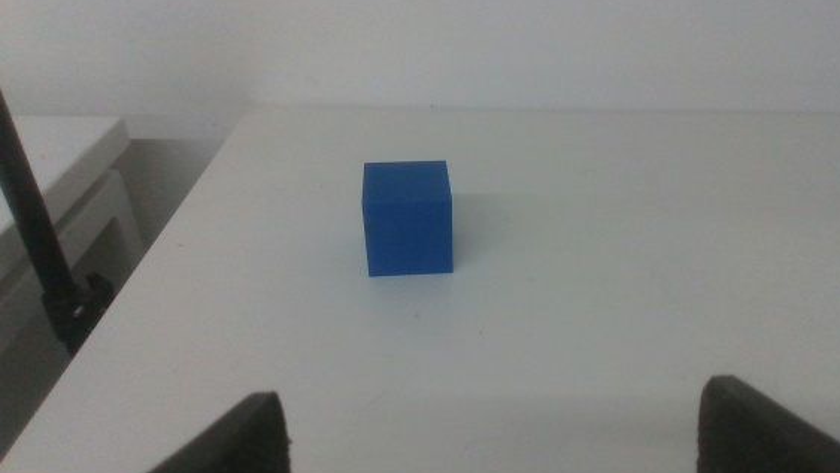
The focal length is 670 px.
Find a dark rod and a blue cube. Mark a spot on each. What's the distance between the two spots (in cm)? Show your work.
Dark rod: at (36, 217), depth ≈ 42.8 cm
Blue cube: at (406, 217), depth ≈ 37.8 cm
Offset in the image plane ≈ 23.9 cm
Depth offset = 42.8 − 37.8 = 5.0 cm
Straight-line distance = √(offset in the image plane² + depth offset²) = √(23.9² + 5.0²) = 24.4 cm
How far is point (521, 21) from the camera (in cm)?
58.3
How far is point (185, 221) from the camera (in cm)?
45.5
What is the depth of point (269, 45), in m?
0.599
